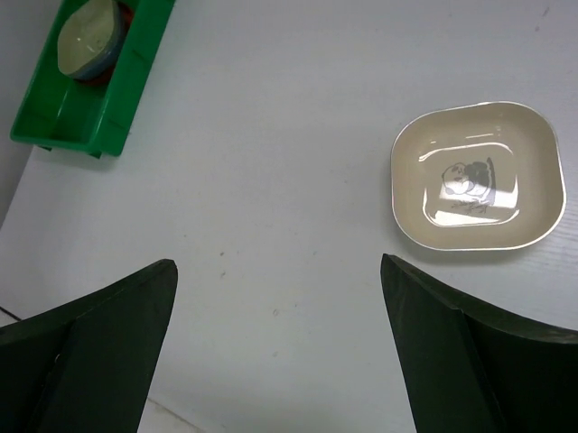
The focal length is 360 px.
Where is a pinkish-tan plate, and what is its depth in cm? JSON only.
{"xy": [479, 180], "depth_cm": 35.4}
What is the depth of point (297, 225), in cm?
42.8
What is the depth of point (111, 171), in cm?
59.4
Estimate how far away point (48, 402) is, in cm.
7.1
